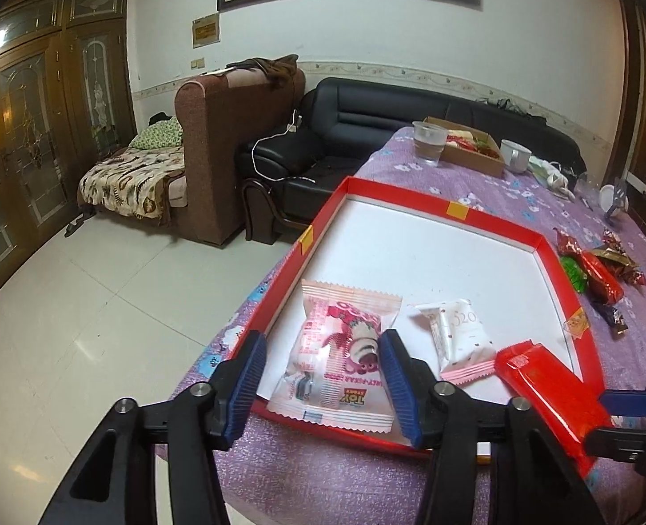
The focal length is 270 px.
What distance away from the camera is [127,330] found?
1005mm

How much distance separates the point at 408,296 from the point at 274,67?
149.1 cm

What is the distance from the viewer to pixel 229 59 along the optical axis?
1658 millimetres

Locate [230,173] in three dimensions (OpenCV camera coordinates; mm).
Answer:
(-460, -447, 1269)

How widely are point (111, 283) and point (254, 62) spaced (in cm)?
145.2

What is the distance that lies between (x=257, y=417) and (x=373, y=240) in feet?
0.603

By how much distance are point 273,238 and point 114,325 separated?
962 millimetres

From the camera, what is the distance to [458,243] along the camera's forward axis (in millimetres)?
266

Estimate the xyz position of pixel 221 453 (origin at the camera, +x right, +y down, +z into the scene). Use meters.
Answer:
(-0.054, 0.101, 0.112)

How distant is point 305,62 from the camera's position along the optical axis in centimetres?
154.6

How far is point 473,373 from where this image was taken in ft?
0.465

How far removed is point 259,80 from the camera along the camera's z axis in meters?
1.154

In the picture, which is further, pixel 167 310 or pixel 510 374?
pixel 167 310

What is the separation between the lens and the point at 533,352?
143 millimetres

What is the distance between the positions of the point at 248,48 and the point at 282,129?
37.51 inches

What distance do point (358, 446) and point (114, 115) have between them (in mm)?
3239

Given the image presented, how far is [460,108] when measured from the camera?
125.4 cm

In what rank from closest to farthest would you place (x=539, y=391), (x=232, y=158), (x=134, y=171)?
(x=539, y=391) < (x=232, y=158) < (x=134, y=171)

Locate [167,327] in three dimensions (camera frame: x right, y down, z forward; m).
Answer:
(-0.684, 0.286, 1.048)

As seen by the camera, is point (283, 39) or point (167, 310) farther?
point (283, 39)

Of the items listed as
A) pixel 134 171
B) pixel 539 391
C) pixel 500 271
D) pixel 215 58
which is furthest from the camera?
pixel 215 58

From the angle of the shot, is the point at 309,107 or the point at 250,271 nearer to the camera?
the point at 250,271

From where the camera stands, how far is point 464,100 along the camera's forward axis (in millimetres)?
1268
